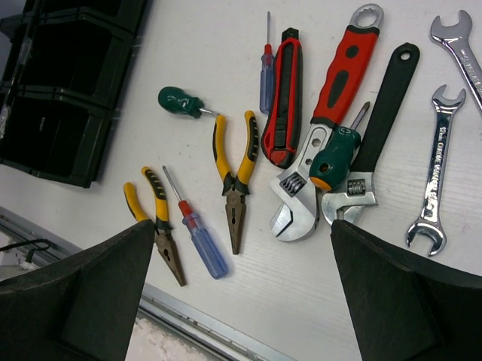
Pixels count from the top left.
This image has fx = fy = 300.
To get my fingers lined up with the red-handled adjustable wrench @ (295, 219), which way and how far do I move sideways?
Right 0.052 metres

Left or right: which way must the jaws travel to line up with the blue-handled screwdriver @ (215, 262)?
Left

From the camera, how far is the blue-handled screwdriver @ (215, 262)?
0.324 metres

